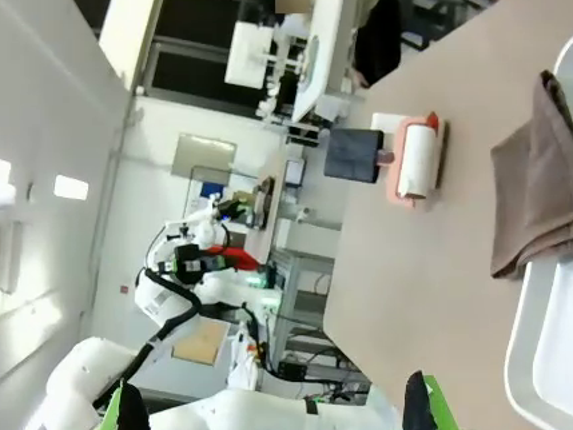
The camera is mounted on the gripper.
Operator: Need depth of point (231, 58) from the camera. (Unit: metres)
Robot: The camera is 5.197 metres from point (231, 58).
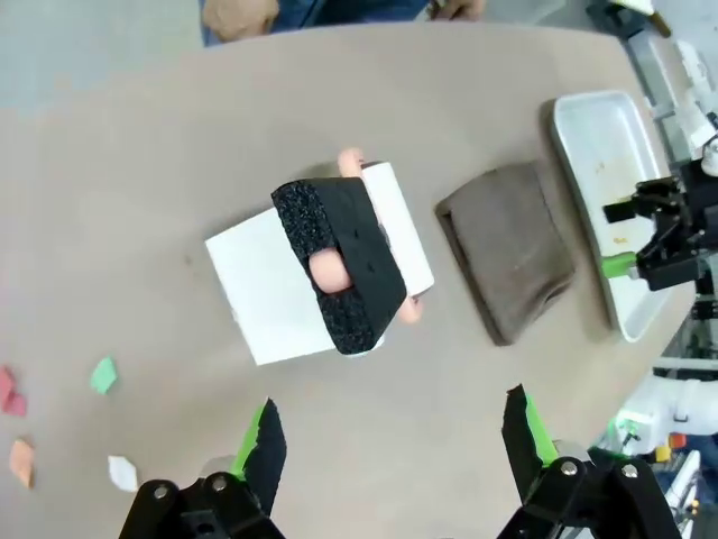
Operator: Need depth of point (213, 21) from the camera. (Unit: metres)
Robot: The camera is 0.379 metres from point (213, 21).
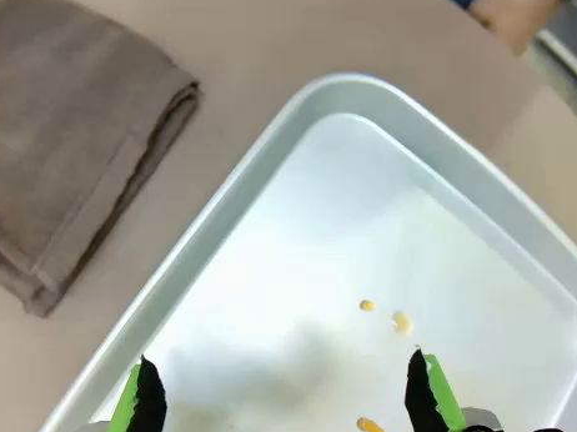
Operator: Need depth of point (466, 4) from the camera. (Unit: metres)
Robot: The camera is 0.444 metres from point (466, 4).
